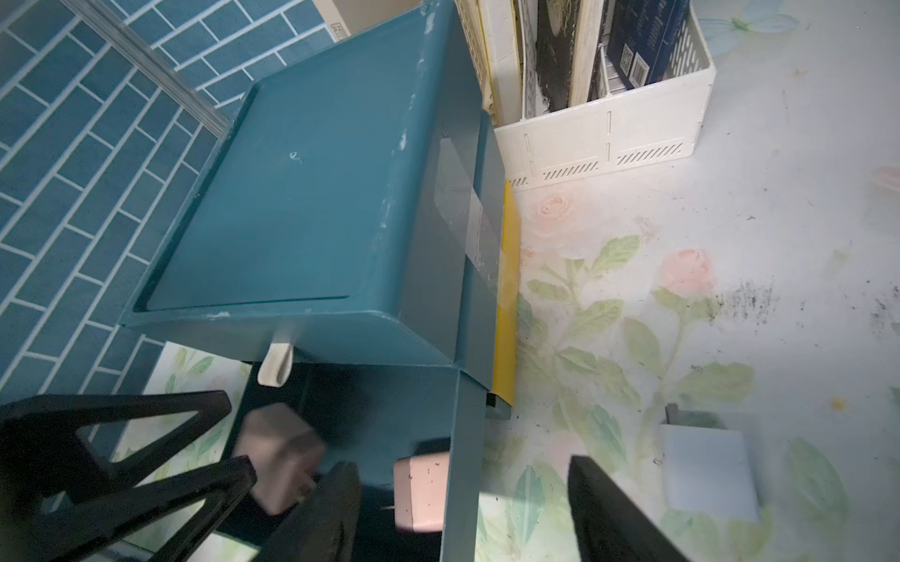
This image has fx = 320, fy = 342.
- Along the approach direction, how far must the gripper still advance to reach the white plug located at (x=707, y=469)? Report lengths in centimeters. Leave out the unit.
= 8.0
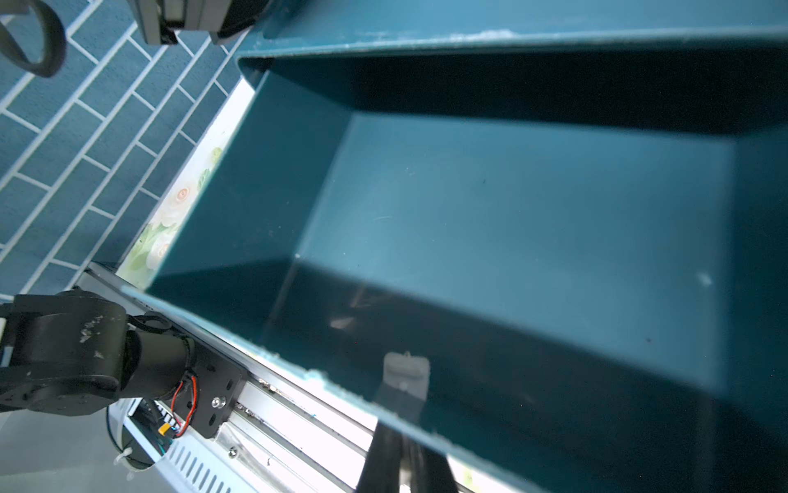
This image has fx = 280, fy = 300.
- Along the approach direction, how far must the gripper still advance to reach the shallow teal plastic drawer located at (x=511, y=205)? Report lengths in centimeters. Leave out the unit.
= 5.3
